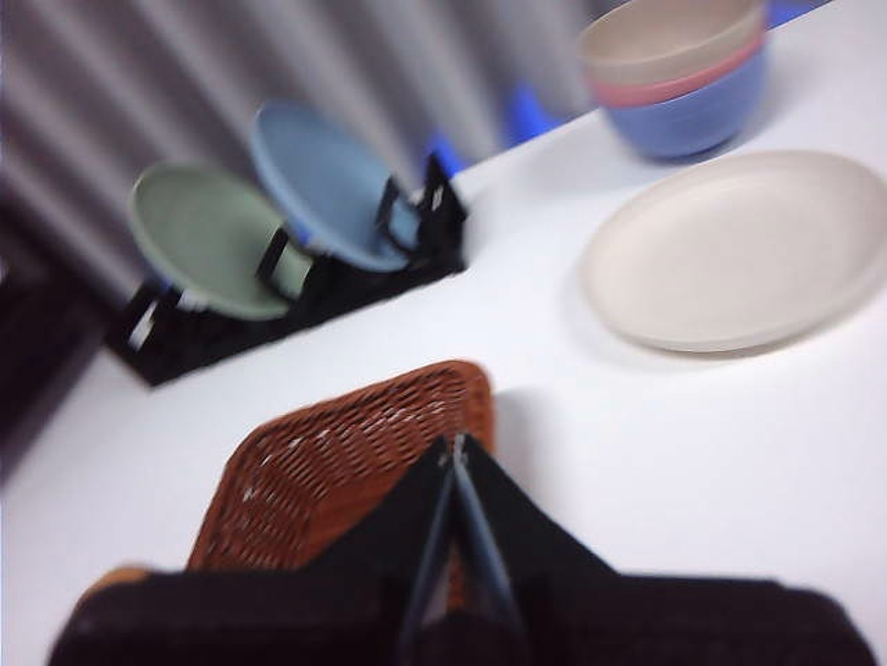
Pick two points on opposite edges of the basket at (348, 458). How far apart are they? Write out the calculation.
Physical span ≈ 20.8 cm
Edge pixels: (193, 547), (486, 373)
Span in the image = √((486 - 193)² + (547 - 373)²) = 341 px
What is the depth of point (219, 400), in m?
0.636
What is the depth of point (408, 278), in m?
0.617
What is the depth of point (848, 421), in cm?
31.9
